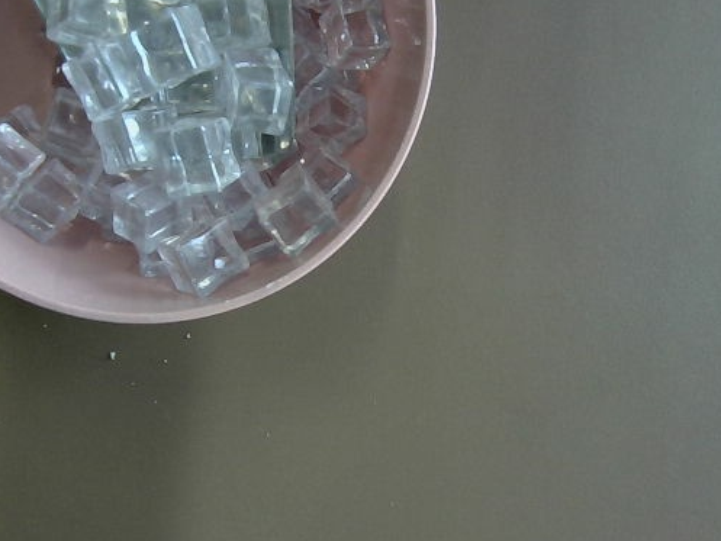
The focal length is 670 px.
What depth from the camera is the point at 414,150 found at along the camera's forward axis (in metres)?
0.320

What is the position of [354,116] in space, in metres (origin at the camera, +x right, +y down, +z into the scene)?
(-0.002, -0.064, 0.277)

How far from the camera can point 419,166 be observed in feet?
1.053

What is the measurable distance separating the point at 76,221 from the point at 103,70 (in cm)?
7.6

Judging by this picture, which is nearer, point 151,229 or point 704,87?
point 151,229

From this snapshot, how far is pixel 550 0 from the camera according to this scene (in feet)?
1.049

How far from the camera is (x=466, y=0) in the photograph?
12.51 inches

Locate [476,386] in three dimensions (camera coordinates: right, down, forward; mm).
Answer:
(56, 57, 329)

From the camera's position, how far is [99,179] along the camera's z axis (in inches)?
10.23

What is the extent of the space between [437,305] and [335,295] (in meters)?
0.049

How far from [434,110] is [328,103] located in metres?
0.069

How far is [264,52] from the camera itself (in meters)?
0.234

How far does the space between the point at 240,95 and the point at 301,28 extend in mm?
58

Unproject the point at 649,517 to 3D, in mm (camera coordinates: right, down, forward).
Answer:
(143, 122, 336)

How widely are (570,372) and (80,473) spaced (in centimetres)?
24.3

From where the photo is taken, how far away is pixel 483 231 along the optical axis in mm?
324

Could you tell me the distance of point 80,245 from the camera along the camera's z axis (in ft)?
0.895

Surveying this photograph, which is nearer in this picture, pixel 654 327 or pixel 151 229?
pixel 151 229

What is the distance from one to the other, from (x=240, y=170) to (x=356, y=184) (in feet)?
0.147

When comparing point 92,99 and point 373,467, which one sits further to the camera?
point 373,467

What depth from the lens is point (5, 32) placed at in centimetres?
27.9
